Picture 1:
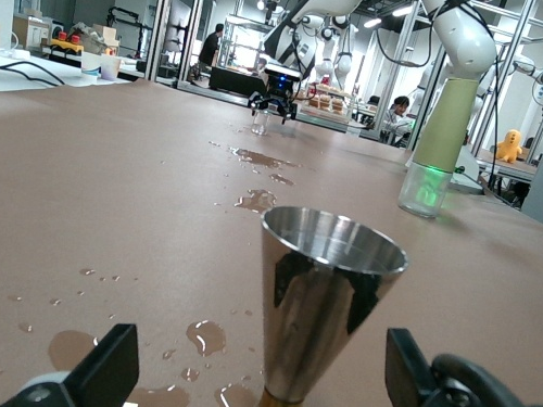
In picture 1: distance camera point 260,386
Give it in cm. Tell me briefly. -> 23.1 cm from the camera.
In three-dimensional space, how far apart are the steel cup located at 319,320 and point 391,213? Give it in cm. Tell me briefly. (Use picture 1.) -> Best guess: 58.1 cm.
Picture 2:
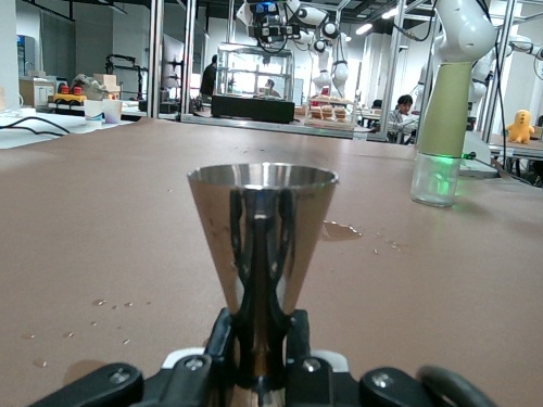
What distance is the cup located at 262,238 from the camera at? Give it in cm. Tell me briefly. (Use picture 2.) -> Around 11.3 cm.
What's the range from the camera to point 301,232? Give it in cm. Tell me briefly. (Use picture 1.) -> Estimated at 14.6 cm.
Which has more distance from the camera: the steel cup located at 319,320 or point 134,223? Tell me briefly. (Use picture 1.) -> Point 134,223 is further.
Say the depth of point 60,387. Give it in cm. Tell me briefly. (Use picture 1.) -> The depth is 11.2 cm.
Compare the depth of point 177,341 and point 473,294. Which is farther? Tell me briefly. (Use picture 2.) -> Point 473,294 is farther.
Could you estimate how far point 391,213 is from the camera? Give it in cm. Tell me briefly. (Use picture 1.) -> 67.2 cm or so.
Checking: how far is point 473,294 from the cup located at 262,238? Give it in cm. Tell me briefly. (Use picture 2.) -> I'd say 31.3 cm.
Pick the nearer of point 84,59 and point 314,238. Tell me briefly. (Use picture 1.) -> Point 314,238 is in front.
